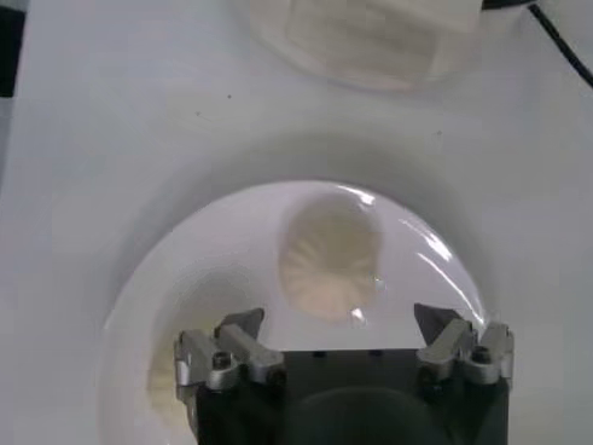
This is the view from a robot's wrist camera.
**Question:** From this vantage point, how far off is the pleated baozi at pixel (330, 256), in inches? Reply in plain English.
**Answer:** It's about 11.5 in away.

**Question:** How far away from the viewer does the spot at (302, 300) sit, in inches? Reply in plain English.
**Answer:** I'd say 12.2 in.

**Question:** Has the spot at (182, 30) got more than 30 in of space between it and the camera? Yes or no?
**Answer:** no

